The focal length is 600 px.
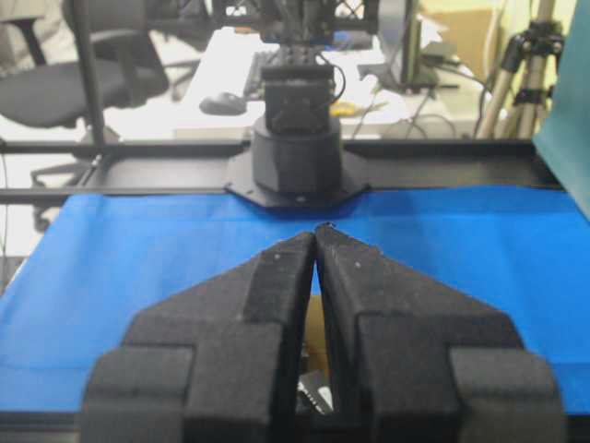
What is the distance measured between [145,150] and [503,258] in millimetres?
574

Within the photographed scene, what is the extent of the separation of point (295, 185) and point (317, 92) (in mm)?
127

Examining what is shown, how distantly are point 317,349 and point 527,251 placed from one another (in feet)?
1.023

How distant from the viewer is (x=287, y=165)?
78.3 cm

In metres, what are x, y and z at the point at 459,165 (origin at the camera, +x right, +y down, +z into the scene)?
(0.258, -0.099, 0.920)

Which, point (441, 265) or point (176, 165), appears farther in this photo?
point (176, 165)

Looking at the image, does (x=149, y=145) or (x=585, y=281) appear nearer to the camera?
(x=585, y=281)

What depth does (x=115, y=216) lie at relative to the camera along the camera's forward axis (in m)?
0.785

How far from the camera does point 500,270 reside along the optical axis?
2.203 ft

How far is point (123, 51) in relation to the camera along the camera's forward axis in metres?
1.837

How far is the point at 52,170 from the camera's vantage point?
3.076 ft

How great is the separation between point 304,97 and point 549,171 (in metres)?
0.411

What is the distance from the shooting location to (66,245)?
72.4cm

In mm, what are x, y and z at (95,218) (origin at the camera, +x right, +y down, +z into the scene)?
(-256, -15, 783)

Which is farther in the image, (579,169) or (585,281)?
(579,169)

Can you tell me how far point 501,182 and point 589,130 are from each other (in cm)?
13.5

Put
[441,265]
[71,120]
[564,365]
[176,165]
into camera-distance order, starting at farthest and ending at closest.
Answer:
[71,120] → [176,165] → [441,265] → [564,365]

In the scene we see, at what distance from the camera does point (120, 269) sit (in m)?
0.680

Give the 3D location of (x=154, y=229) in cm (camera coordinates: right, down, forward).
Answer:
(-17.3, -0.1, 75.6)

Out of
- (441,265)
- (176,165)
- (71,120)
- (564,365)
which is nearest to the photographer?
(564,365)

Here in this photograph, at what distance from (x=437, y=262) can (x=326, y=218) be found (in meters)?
0.160

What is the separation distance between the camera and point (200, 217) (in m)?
0.781

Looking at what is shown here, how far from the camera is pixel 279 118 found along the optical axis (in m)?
0.762
